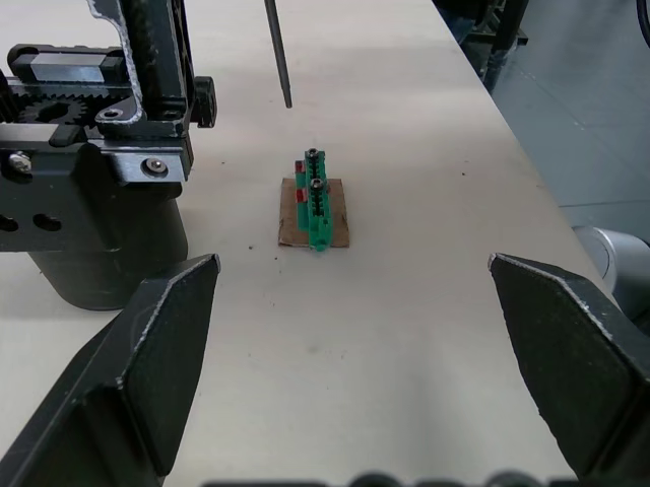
The depth of point <465, 89> is 25.5 cm.
The distance from point <465, 89> to point <607, 339> is 22.7 cm.
The range from the camera to point <49, 133> is 8.7 cm.
The segment joining point <300, 223> and point <49, 133> has a length of 9.0 cm.
